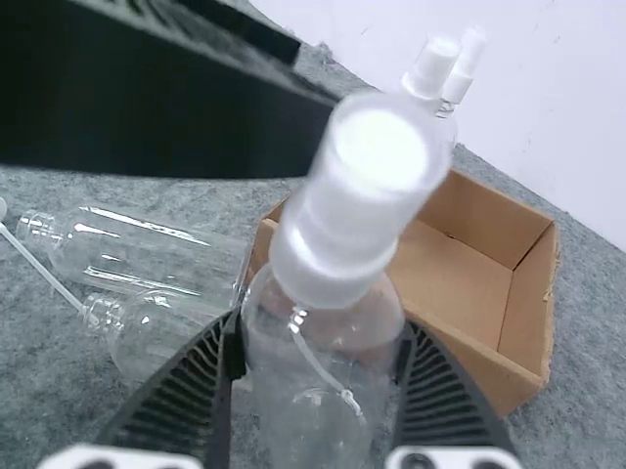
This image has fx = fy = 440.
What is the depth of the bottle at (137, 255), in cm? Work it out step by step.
Actual size ~ 12.7 cm
Endpoints: (18, 226), (241, 281)
Size in pixels = sqrt((241 - 18)**2 + (281 - 226)**2) = 230 px
Distance from the camera = focal length * actual size / size in pixels = 440 * 12.7 / 230 = 24.3 cm
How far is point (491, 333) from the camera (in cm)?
29.3
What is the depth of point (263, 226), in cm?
22.6
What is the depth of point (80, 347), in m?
0.209
